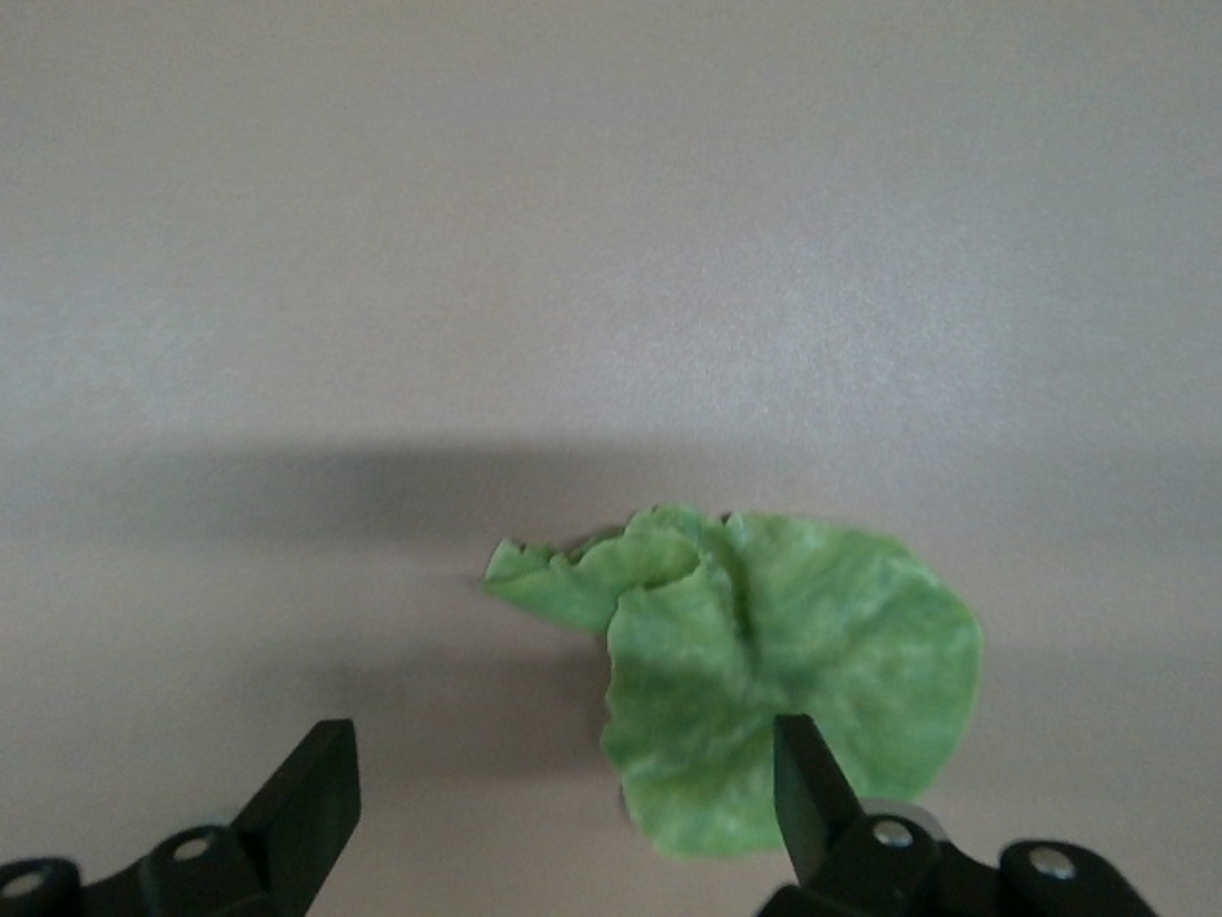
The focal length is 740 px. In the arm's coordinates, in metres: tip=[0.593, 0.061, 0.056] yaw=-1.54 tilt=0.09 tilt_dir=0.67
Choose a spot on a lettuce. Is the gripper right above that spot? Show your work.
Lettuce: at (739, 619)
Spot straight below the gripper: (588, 652)
Gap right in the picture ≈ 0.044 m
Gap up in the picture ≈ 0.012 m
Picture right, in the arm's axes = (cos(yaw), sin(yaw)) = (cos(-1.54), sin(-1.54)) = (0.031, -1.000)
Picture up, in the arm's axes = (-sin(yaw), cos(yaw)) = (1.000, 0.031)
Move = gap right × picture right + gap up × picture up = 0.044 × (0.031, -1.000) + 0.012 × (1.000, 0.031) = (0.013, -0.044) m
New position = tip + move = (0.593, 0.061) + (0.013, -0.044) = (0.606, 0.017) m
Distance to move = √(0.013² + (-0.044)²) = 0.046 m
Lined up (within 0.02 m)? 0.046 ≥ 0.02, so no
